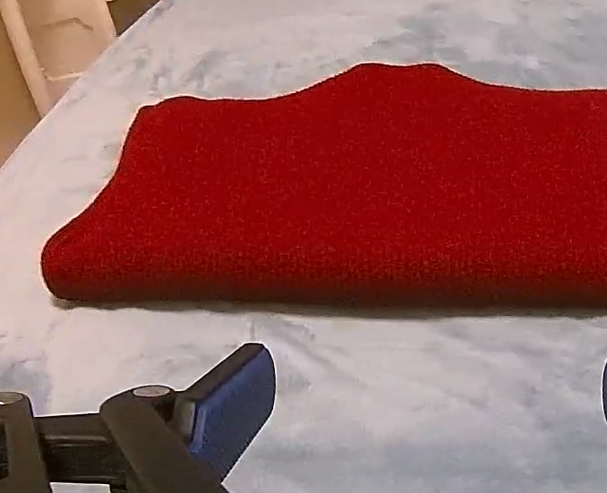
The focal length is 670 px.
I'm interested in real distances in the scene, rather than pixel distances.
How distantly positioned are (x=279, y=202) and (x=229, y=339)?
0.115m

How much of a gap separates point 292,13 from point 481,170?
1.839ft

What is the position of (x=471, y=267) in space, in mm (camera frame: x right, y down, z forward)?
(106, 14, 418)

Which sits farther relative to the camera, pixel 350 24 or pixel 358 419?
pixel 350 24

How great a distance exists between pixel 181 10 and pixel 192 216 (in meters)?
0.682

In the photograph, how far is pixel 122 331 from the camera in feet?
1.584

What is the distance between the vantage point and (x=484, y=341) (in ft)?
1.343

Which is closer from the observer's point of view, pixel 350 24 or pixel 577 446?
pixel 577 446

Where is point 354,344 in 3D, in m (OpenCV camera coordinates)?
(0.032, 0.064, 0.434)

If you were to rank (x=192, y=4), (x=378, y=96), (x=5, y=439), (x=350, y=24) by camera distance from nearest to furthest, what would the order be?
(x=5, y=439) → (x=378, y=96) → (x=350, y=24) → (x=192, y=4)

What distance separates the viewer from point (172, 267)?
0.479 meters

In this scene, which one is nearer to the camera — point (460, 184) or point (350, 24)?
point (460, 184)

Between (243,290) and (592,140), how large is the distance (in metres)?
0.298

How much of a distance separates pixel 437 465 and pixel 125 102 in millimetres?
621

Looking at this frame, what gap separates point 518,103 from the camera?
574 mm

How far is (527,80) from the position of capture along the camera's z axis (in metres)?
0.659

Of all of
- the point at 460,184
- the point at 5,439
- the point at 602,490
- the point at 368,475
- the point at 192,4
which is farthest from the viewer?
the point at 192,4

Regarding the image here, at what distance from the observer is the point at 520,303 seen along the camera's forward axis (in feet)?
1.372

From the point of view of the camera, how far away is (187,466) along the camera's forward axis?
79 mm

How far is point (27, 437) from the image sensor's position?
3.37 inches

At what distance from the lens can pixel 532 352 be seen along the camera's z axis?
15.51 inches

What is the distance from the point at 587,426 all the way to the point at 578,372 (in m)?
0.040

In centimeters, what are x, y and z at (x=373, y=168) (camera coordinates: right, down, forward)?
(5.5, -6.2, 53.2)
